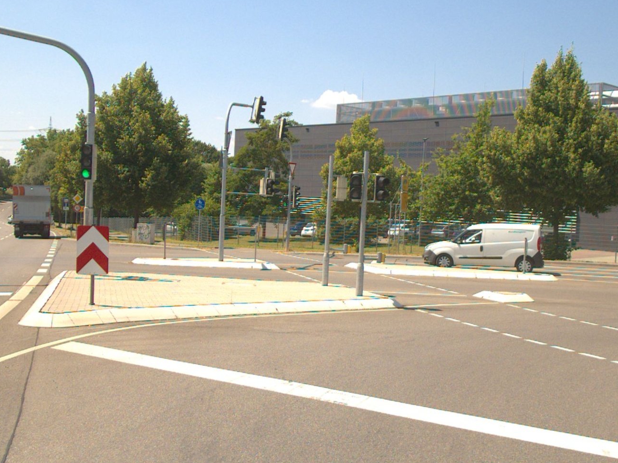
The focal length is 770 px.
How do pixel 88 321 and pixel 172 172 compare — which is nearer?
pixel 88 321

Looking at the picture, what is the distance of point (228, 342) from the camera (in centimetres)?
1027

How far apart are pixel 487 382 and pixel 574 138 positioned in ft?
100

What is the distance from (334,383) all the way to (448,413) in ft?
4.64

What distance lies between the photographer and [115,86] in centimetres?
5254

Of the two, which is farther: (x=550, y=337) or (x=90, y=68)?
(x=90, y=68)

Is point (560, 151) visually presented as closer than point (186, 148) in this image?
Yes

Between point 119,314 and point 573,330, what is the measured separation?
827 centimetres

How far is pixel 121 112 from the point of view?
50.9 metres

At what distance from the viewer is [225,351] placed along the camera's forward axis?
9.53 m

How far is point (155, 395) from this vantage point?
6.94 metres

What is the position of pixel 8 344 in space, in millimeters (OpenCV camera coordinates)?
(-3657, 1310, 9365)

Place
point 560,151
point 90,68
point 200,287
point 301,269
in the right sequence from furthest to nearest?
1. point 560,151
2. point 301,269
3. point 90,68
4. point 200,287

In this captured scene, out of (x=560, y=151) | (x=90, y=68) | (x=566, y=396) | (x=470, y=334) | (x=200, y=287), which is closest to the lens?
(x=566, y=396)

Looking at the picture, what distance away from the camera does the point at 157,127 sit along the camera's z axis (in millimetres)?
51754

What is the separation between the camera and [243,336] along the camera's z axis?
11.0 meters

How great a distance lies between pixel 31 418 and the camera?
19.4 ft

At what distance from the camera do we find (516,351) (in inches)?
434

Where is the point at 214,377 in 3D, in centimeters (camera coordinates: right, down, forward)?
(-96, 143, 789)

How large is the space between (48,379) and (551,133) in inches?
1283

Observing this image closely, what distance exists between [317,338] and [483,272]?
17.4m

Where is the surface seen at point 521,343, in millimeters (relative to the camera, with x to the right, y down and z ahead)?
(3324, 1670, 12049)

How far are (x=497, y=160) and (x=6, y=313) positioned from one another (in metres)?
29.7
